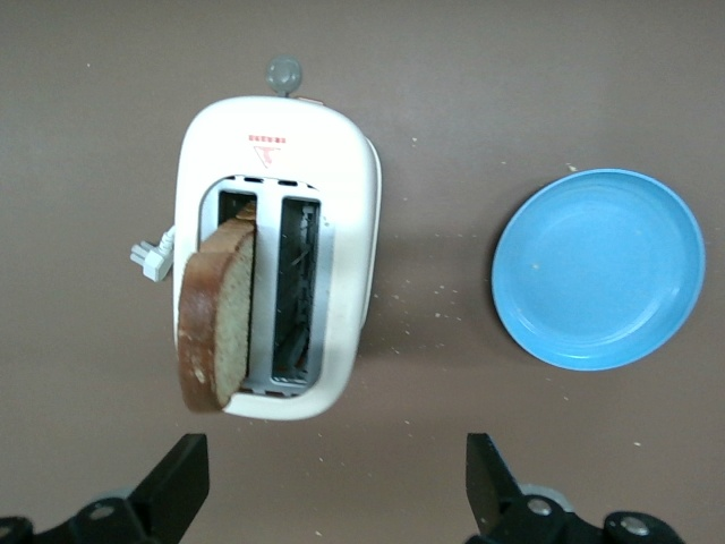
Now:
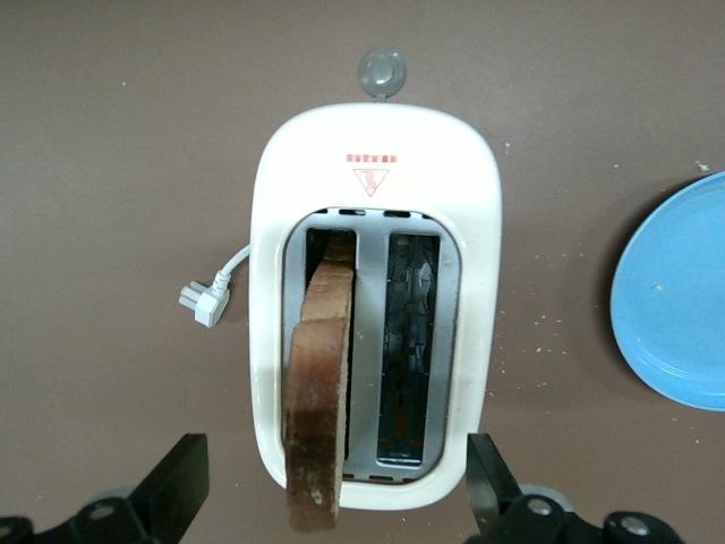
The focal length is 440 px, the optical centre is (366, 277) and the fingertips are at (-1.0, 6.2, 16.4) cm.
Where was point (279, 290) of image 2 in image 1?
[196, 238]
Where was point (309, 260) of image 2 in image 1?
[221, 216]
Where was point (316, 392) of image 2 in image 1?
[200, 299]
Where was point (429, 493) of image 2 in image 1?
[310, 406]
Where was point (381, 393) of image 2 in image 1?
[275, 325]
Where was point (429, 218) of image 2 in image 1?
[312, 187]
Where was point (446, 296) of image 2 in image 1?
[325, 249]
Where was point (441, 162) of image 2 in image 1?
[320, 145]
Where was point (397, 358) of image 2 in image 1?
[289, 299]
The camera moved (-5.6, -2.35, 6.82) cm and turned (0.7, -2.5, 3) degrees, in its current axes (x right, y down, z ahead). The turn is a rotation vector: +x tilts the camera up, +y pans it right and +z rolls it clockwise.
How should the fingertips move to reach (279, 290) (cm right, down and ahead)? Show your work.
Match in image 1: (196, 238)
Lens distortion: small
Corrected for the turn = (196, 238) rotated by (-0.7, 2.5, -3) degrees = (216, 252)
Shift in x = 216 − 279 = -63 px
Pixels from centre = 216 − 366 = -150 px
Depth = (focal length × move right − pixels from centre × move ahead) / shift = (440 × (-5.6) − (-150) × 6.82) / (-63) = (-2464 − (-1023)) / (-63) = -1441 / (-63) = 22.9 cm
Right of the camera = (x − centre x) × depth / focal length = (279 − 366) × 22.9 / 440 = -4.5 cm
Down from the camera = (y − centre y) × depth / focal length = (290 − 277) × 22.9 / 440 = 0.7 cm
Offset = (right, down, depth) − fingertips = (-4.5, 0.7, 22.9) − (-1.0, 6.2, 16.4) = (-3.5, -5.5, 6.5) cm
Between the fingers? no
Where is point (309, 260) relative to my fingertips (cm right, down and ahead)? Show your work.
Match in image 1: (221, 216)
Lens distortion: small
Corrected for the turn = (221, 216) rotated by (-0.7, 2.5, -3) degrees = (239, 229)
Shift in x = 239 − 309 = -70 px
Pixels from centre = 239 − 366 = -127 px
Depth = (focal length × move right − pixels from centre × move ahead) / shift = (440 × (-5.6) − (-127) × 6.82) / (-70) = (-2464 − (-866.14)) / (-70) = -1597.86 / (-70) = 22.8 cm
Right of the camera = (x − centre x) × depth / focal length = (309 − 366) × 22.8 / 440 = -3.0 cm
Down from the camera = (y − centre y) × depth / focal length = (260 − 277) × 22.8 / 440 = -0.9 cm
Offset = (right, down, depth) − fingertips = (-3.0, -0.9, 22.8) − (-1.0, 6.2, 16.4) = (-2.0, -7.1, 6.4) cm
Between the fingers? no
